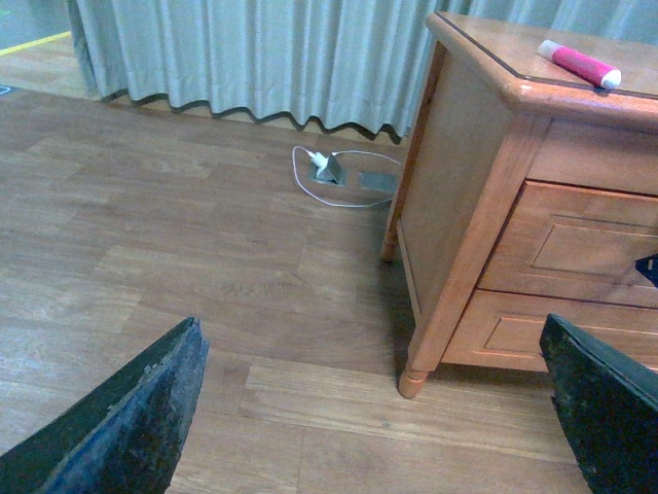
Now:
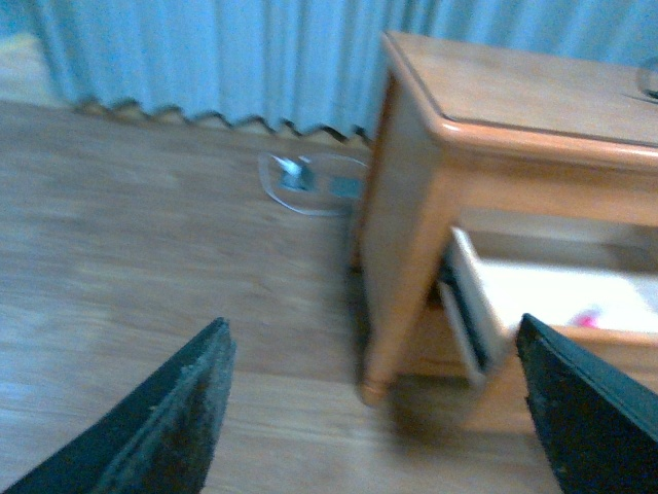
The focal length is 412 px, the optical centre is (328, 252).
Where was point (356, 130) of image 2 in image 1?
[383, 127]
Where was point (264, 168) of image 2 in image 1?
[293, 160]
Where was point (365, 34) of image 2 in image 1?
[397, 28]
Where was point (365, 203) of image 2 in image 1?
[402, 191]
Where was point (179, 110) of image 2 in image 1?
[207, 104]
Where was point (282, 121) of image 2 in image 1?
[309, 117]
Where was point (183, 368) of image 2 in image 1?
on the gripper
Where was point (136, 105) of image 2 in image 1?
[165, 98]
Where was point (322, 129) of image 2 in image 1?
[349, 125]
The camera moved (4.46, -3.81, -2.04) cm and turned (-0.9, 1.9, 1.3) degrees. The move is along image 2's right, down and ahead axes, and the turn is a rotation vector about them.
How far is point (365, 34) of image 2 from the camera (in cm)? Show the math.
Match in image 1: (397, 28)
Lens distortion: small
Without the rotation = (397, 28) rotated by (0.9, -1.9, -1.3) degrees = (378, 19)
Parallax in y = 19 - 34 = -15 px
Pixels from centre = 19 - 252 = -233 px
Depth = (focal length * move down - pixels from centre * move ahead) / parallax = (412 * (-3.81) - (-233) * (-2.04)) / (-15) = (-1569.72 - 475.32) / (-15) = -2045.04 / (-15) = 136.3 cm
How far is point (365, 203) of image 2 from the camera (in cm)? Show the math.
Match in image 1: (402, 191)
Lens distortion: small
Without the rotation = (402, 191) rotated by (0.9, -1.9, -1.3) degrees = (387, 183)
Parallax in x = 387 - 365 = 22 px
Pixels from centre = 387 - 328 = 59 px
Depth = (focal length * move right - pixels from centre * move ahead) / parallax = (412 * 4.46 - 59 * (-2.04)) / 22 = (1837.52 - (-120.36)) / 22 = 1957.88 / 22 = 89.0 cm
